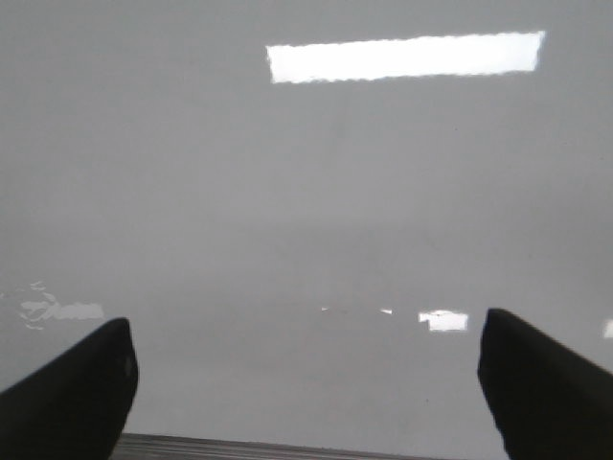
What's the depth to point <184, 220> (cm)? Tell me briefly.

Approximately 32.5 cm.

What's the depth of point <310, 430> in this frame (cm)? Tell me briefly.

Close to 30.6 cm.

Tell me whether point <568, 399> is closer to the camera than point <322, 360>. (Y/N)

Y

